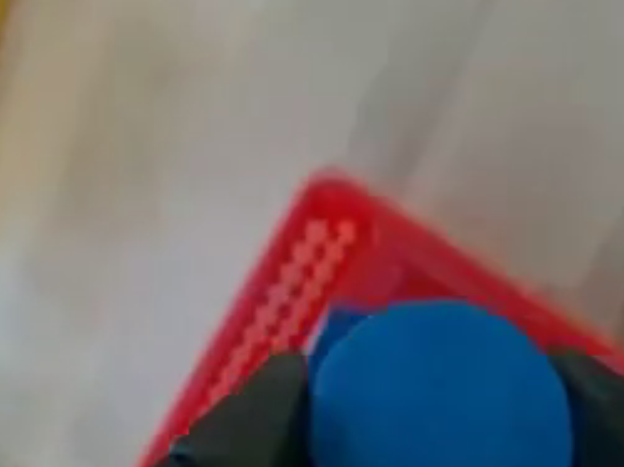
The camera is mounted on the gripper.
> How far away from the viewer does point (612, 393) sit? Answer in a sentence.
From the viewpoint of this photo, point (612, 393) is 8.8 cm away.
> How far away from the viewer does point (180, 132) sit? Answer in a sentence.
From the viewpoint of this photo, point (180, 132) is 28.5 cm away.
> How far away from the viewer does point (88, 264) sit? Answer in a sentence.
From the viewpoint of this photo, point (88, 264) is 29.9 cm away.
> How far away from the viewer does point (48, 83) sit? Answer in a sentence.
From the viewpoint of this photo, point (48, 83) is 29.6 cm away.
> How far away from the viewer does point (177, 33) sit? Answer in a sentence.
From the viewpoint of this photo, point (177, 33) is 28.2 cm away.
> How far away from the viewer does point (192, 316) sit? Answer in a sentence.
From the viewpoint of this photo, point (192, 316) is 29.0 cm away.
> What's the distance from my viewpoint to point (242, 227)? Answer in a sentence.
The distance between the lens and point (242, 227) is 28.2 cm.
